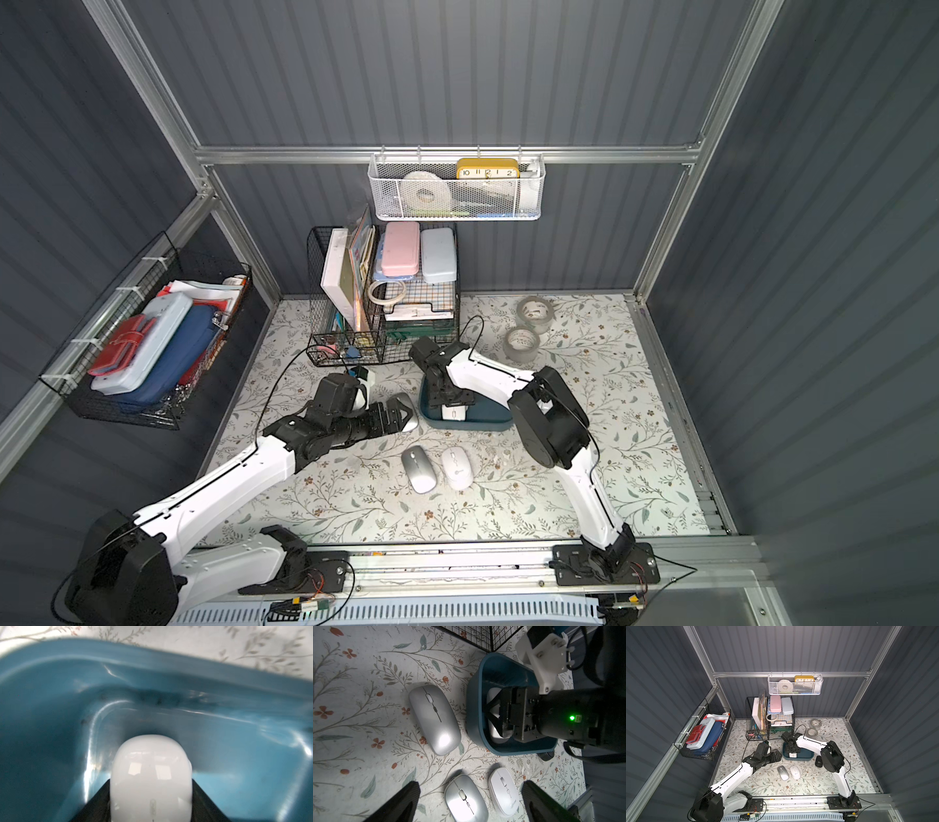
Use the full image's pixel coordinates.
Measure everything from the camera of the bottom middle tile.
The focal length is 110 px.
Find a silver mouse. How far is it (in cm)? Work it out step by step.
Location: (434, 719)
Opposite edges: (419, 726), (452, 710)
Size in the image = sqrt((452 - 419)^2 + (726 - 710)^2) = 37 px
Physical size: about 5.6 cm
Depth = focal length * physical size / size in the image = 110 * 5.6 / 37 = 16.6 cm
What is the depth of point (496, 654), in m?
0.184
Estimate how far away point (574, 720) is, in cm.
11.1
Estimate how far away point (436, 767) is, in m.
0.185
